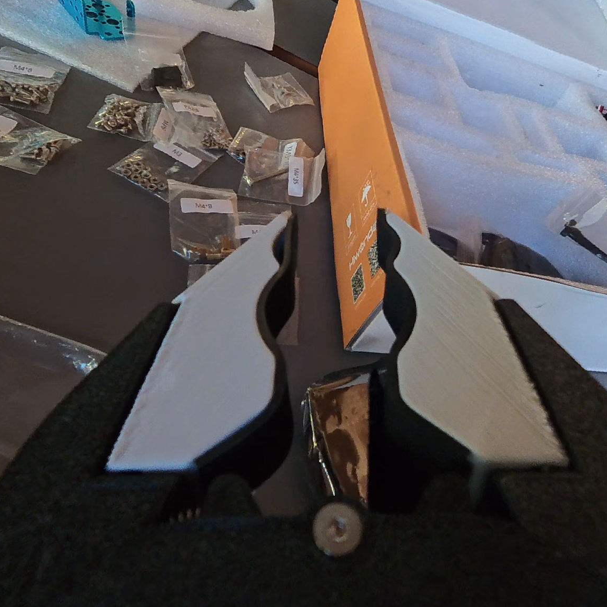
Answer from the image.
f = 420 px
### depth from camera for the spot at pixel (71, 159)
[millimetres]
251 mm

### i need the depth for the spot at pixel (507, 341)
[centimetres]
8.1 cm

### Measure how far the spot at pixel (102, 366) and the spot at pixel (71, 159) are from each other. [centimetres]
21.5 cm

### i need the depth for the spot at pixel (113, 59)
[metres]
0.297 m

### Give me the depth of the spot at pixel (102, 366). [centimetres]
8.4 cm

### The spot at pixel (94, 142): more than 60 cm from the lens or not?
no

